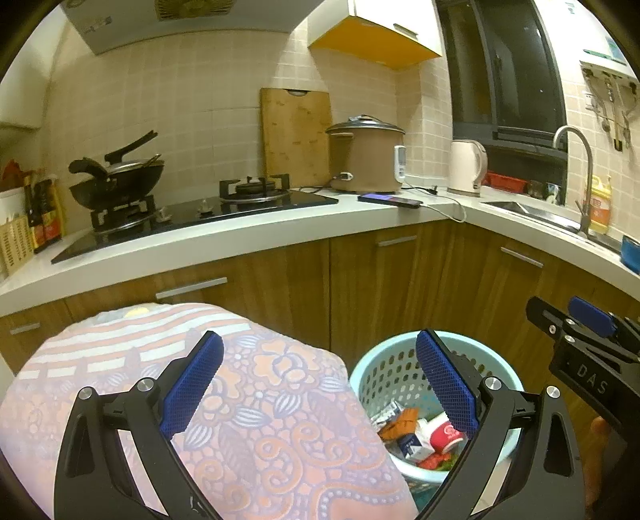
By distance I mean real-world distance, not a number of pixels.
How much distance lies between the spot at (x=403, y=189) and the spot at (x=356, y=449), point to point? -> 855 mm.
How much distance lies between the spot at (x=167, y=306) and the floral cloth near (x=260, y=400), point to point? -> 246 mm.
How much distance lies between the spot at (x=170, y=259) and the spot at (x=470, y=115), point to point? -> 1543 mm.
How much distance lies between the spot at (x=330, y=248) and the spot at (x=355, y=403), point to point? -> 354 mm.
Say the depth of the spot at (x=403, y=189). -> 849 mm.
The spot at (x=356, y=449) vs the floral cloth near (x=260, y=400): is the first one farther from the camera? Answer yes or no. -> No.
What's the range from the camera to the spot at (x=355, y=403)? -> 226 mm.
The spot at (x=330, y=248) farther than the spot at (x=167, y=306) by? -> 176 mm.
